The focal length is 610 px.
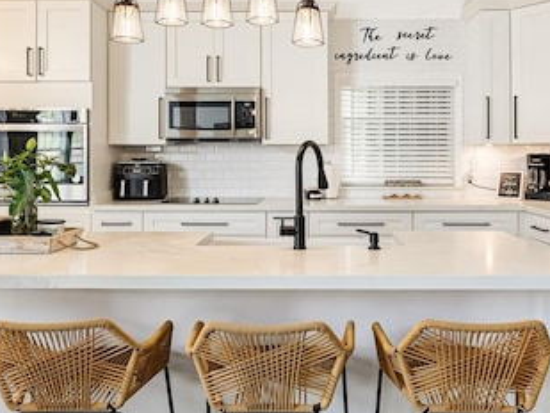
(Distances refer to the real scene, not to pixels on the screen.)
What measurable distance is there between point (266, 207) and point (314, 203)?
1.17ft

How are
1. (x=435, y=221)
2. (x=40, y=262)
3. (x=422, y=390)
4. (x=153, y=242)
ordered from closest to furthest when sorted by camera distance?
(x=422, y=390)
(x=40, y=262)
(x=153, y=242)
(x=435, y=221)

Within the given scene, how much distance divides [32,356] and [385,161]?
11.8ft

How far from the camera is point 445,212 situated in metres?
4.22

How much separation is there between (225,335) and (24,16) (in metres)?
3.50

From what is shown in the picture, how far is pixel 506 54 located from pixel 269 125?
6.09 ft

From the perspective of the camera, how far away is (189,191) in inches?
198

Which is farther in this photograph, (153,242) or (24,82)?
(24,82)

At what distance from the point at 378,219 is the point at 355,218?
17cm

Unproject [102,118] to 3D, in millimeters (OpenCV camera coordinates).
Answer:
(-1272, -665, 4575)

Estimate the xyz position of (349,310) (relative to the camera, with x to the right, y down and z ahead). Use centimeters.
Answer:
(27, 36, 215)

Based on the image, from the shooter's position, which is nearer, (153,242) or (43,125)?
(153,242)

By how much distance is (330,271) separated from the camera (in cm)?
191

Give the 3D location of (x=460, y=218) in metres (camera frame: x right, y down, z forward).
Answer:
(1.31, 0.08, 4.20)

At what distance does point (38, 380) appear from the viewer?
1.83 metres

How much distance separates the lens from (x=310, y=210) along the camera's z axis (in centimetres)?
428

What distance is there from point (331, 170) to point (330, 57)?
914mm

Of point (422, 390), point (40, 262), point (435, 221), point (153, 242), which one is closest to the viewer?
point (422, 390)

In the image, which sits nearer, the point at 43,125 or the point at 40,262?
the point at 40,262

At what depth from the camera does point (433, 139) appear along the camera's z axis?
4.89 metres

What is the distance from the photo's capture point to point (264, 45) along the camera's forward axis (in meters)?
4.49

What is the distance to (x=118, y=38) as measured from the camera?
2.50 metres

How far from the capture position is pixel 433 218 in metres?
4.24
